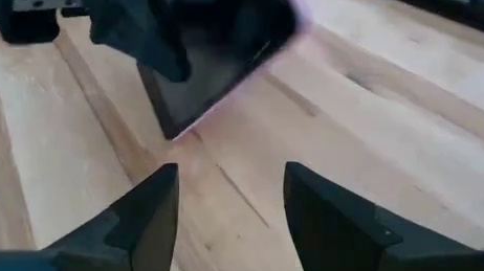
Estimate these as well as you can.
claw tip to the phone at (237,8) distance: 9.9 cm
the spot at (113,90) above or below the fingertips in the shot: above
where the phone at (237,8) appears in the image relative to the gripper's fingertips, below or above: above
